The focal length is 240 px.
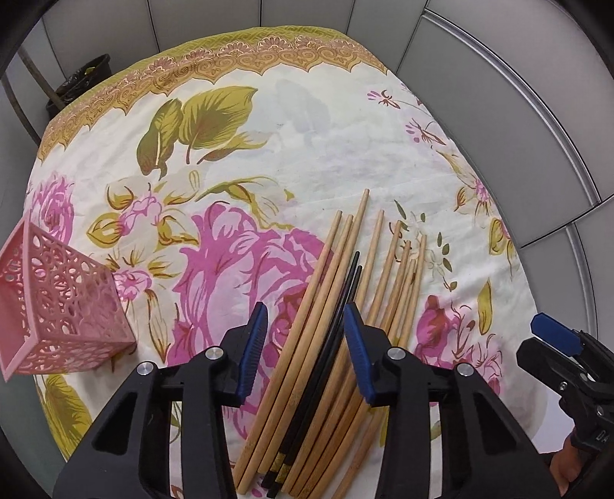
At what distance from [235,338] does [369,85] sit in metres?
0.32

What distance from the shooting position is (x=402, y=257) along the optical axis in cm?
17.9

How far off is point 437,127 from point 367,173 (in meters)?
0.15

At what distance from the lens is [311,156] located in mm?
202

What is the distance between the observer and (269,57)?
0.822 feet

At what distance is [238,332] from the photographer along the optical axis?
0.09 metres

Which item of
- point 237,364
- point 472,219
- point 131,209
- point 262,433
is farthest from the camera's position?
point 472,219

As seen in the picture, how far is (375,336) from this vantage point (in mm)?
89

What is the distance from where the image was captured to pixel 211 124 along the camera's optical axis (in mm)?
200

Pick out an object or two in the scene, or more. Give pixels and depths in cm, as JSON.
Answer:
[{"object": "tablecloth", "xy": [307, 127], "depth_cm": 21.2}]

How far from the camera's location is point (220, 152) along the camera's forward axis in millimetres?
191

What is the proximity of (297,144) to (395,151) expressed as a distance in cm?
10.0

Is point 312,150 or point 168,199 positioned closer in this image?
point 168,199

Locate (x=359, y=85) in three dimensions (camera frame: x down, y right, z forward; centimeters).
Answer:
(-21.5, 6.8, 24.8)

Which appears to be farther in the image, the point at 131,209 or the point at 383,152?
the point at 383,152

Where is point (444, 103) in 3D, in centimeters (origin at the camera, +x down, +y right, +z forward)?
(-47.2, 43.5, 55.0)

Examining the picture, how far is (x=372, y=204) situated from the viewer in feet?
0.63
